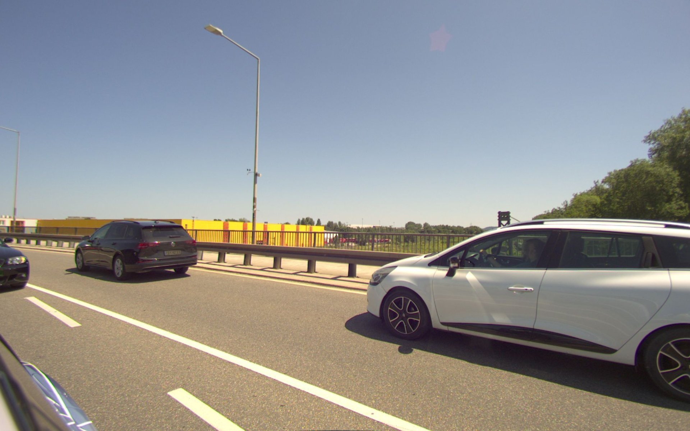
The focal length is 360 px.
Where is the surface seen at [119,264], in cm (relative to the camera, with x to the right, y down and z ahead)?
(-540, 121, 882)

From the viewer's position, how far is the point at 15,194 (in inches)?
1128

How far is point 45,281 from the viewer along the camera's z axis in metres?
8.94

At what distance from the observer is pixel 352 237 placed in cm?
1183

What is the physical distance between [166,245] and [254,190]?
738 cm

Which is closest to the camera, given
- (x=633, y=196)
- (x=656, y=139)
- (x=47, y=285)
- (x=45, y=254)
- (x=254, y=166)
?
(x=47, y=285)

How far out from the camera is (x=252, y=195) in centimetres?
1537

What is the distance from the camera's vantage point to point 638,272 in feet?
9.94

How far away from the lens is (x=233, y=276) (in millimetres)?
9713

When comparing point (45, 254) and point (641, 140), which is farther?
point (641, 140)

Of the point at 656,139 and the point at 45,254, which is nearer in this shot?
the point at 45,254

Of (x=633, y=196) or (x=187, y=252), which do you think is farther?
(x=633, y=196)

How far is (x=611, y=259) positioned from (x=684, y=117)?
9008cm

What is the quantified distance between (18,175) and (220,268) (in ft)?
95.6

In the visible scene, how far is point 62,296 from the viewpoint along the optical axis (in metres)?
7.06

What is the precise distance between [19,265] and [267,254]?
534cm

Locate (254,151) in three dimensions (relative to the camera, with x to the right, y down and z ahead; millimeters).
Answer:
(-3660, -2624, 15409)

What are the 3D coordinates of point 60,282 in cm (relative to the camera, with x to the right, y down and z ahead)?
(-683, 163, 877)

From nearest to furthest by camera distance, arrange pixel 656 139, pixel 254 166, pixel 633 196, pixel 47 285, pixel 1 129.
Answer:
pixel 47 285, pixel 254 166, pixel 1 129, pixel 633 196, pixel 656 139

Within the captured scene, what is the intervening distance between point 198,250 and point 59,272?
495cm

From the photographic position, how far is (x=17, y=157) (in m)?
28.8

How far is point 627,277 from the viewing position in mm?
3091

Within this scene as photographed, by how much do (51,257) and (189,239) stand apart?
10694 mm
